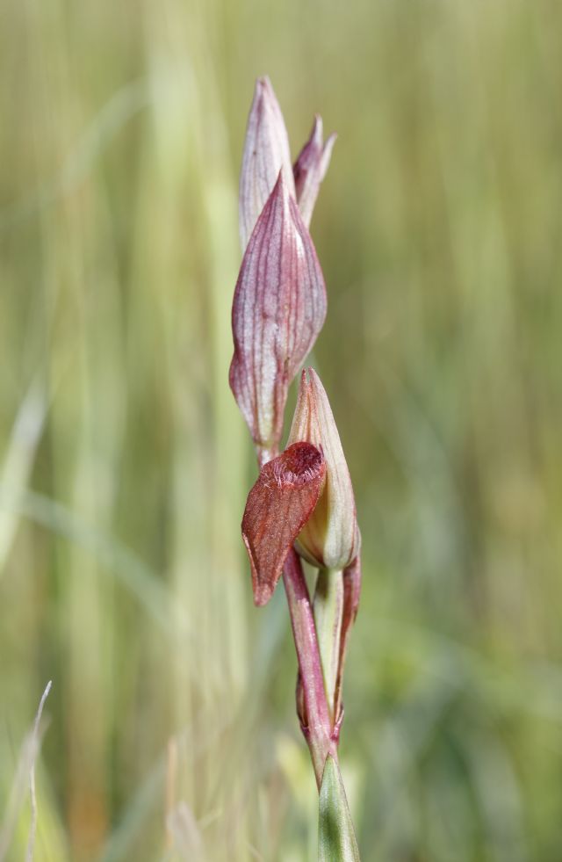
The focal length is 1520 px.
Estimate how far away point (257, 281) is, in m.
0.170
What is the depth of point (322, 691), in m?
0.169
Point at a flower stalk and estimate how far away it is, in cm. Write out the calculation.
Position in the image: (313, 442)
Endpoints: (266, 78), (335, 858)
Size in the image = √((335 − 266)² + (858 − 78)²) = 783 px
True size ≈ 8.7 cm
Depth = focal length × true size / size in the image = 1520 × 8.7 / 783 = 16.9 cm
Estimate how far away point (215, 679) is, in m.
0.224
